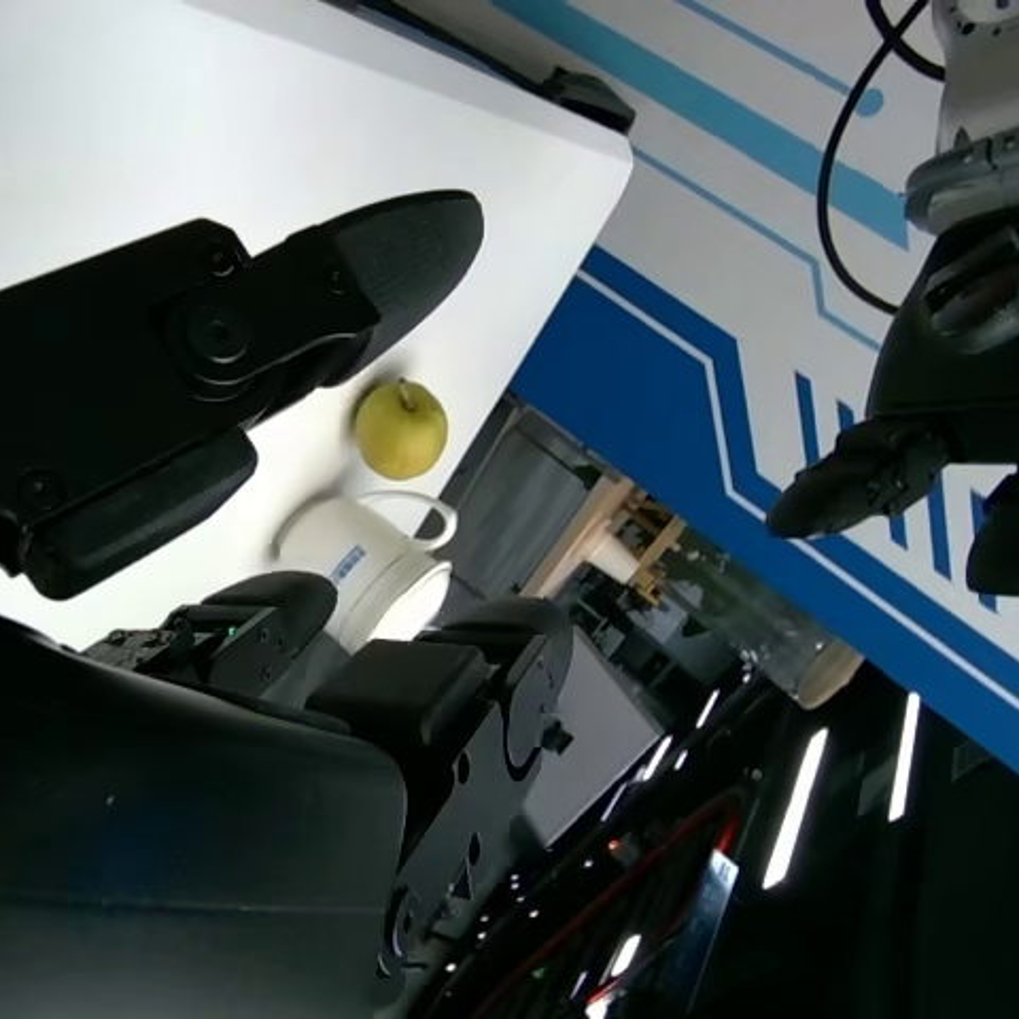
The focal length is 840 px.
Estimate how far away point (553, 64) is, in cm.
103.2
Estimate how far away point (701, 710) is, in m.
4.741
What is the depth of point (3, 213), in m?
0.262
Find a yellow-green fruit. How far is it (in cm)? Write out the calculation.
Position in the image: (400, 419)
Endpoints: (401, 381), (401, 478)
Span in the image = 478 - 381 = 97 px
Actual span: about 6.7 cm
Distance from the camera = focal length * actual span / span in the image = 840 * 6.7 / 97 = 58.0 cm
